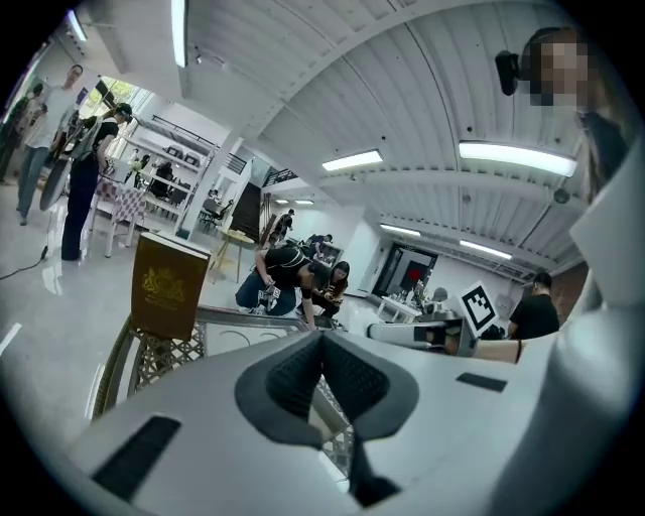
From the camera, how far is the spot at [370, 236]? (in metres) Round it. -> approximately 4.61 m
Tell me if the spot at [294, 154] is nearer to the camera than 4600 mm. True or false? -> true
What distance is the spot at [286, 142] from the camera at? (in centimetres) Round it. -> approximately 279 cm
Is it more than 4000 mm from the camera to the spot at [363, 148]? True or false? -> false
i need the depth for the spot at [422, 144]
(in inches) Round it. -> approximately 61 in
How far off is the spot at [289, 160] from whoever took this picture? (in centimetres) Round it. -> approximately 331 cm
